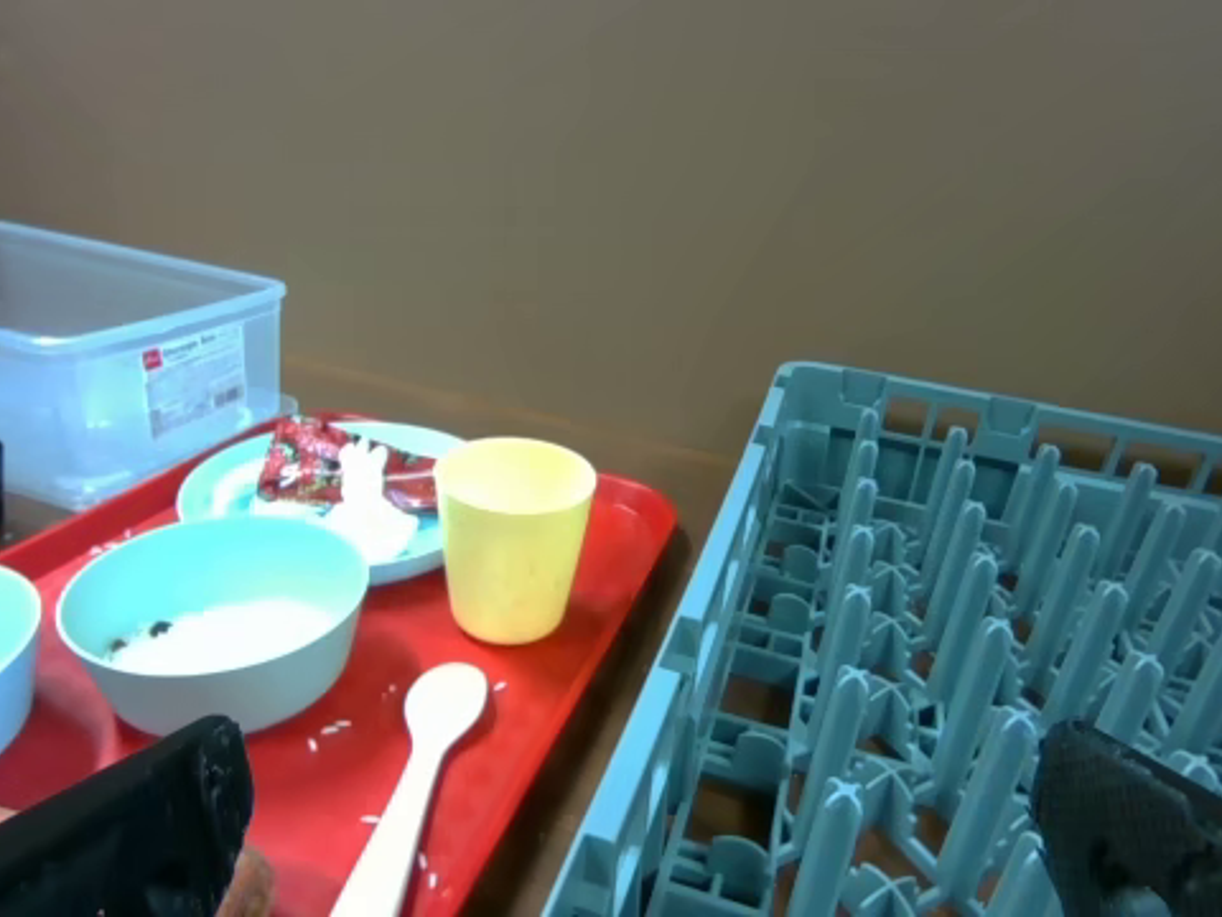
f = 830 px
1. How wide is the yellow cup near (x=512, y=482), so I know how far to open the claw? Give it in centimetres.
6.3cm.
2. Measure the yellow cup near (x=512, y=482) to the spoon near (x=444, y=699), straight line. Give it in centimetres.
11.1cm.
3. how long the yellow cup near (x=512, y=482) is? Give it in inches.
3.9in.
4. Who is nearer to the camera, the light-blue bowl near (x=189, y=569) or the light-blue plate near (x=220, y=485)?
The light-blue bowl.
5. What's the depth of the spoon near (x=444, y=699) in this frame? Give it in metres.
0.356m.
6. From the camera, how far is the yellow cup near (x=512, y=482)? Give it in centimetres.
41.5cm.
